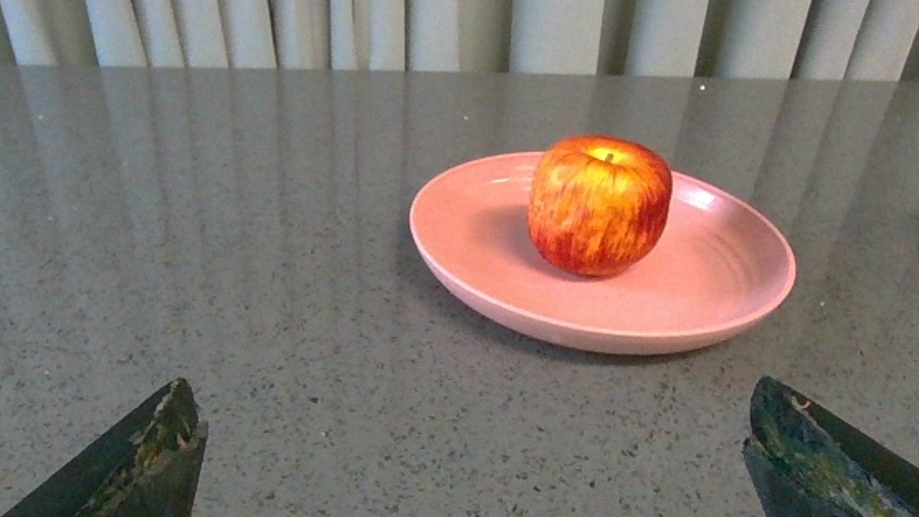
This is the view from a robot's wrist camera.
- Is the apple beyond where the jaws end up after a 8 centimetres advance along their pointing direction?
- Yes.
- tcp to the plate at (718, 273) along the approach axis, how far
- 21.8 centimetres.
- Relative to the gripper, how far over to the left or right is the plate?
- Right 15.9 centimetres.
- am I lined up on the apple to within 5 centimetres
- No.
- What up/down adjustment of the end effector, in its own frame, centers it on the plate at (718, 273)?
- Down 11.6 centimetres.
